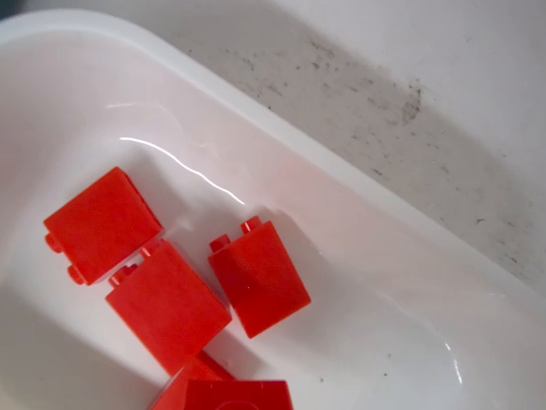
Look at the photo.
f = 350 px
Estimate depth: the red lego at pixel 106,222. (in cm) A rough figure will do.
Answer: Approximately 14 cm.
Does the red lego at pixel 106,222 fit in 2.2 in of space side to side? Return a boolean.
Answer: True
